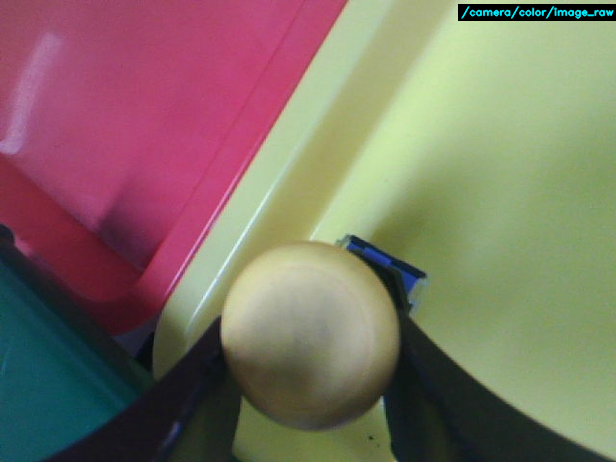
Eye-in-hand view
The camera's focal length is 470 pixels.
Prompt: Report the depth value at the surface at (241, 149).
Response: Relative to the camera, the surface at (241, 149) sits at a depth of 0.171 meters.

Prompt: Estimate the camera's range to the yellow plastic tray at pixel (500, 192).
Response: Looking through the camera, the yellow plastic tray at pixel (500, 192) is about 0.170 meters away.

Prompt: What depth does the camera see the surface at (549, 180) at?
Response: The range from the camera to the surface at (549, 180) is 0.165 meters.

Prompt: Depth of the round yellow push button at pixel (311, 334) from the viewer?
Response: In this image, the depth of the round yellow push button at pixel (311, 334) is roughly 0.096 meters.

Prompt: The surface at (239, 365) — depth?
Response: Measured from the camera, the surface at (239, 365) is 0.098 meters away.

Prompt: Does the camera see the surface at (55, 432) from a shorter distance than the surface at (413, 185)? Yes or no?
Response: yes

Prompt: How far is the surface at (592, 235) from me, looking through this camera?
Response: From the viewpoint of this photo, the surface at (592, 235) is 0.159 meters away.

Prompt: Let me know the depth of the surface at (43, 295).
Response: Seen from the camera, the surface at (43, 295) lies at a depth of 0.156 meters.

